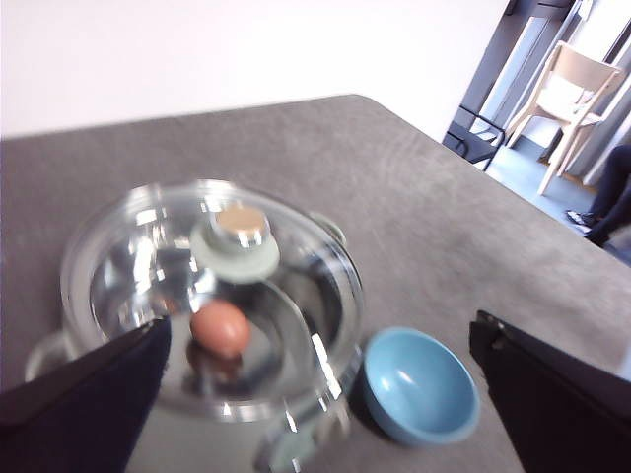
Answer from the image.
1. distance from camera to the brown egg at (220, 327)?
The depth is 41.3cm.
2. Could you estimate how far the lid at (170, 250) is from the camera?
Depth: 41.9cm.
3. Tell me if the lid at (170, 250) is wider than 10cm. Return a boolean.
True
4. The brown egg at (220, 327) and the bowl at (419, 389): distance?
Around 22.5cm, point to point.
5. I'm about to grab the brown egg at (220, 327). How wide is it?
5.7cm
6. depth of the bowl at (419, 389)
It's about 48.2cm away.
